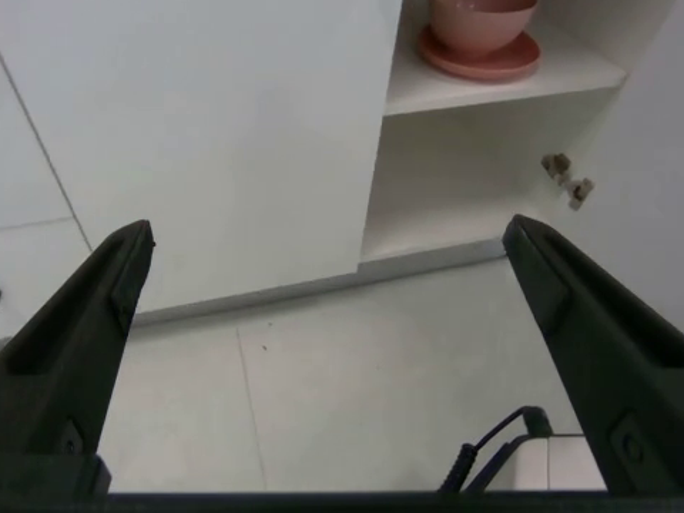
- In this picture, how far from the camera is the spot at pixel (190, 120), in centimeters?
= 48.5
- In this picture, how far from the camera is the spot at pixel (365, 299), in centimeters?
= 86.9
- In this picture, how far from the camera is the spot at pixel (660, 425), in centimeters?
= 7.8
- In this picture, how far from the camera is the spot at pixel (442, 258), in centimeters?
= 91.5
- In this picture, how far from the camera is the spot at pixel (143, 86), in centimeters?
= 44.2
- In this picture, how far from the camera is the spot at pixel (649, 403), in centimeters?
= 8.1
